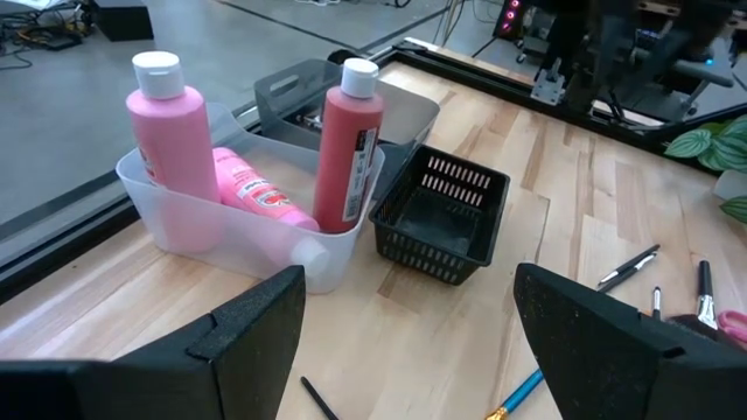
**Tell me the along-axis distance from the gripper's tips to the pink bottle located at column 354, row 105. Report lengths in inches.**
Approx. 8.4 inches.

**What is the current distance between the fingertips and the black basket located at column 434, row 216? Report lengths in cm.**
About 33.1 centimeters.

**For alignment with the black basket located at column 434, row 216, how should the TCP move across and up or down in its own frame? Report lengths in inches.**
You'd move 2.2 inches right and 3.8 inches down.

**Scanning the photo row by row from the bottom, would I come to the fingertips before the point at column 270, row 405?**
No.

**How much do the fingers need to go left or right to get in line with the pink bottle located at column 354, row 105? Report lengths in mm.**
Something like 29 millimeters left.

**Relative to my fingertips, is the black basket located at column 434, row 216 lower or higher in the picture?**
The black basket located at column 434, row 216 is higher in the picture.

